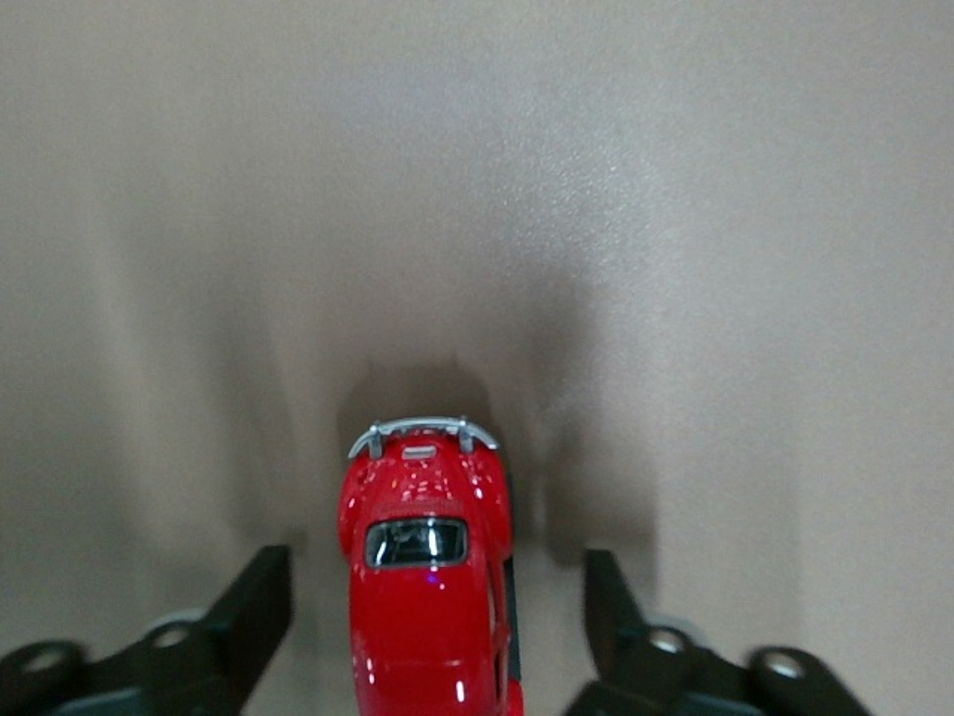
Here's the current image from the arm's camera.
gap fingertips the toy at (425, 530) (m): 0.04
